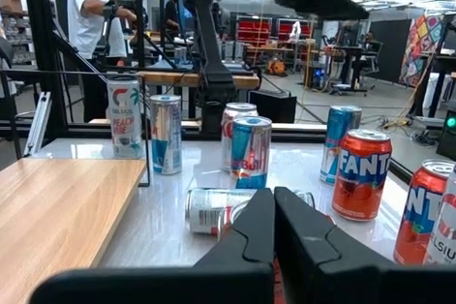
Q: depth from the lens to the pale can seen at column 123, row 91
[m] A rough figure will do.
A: 0.44 meters
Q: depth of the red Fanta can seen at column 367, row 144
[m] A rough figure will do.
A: 0.41 meters
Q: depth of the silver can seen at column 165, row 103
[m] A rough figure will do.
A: 0.51 meters
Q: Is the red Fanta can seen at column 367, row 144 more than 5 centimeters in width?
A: yes
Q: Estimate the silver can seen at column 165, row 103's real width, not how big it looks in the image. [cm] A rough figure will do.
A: 5 centimeters
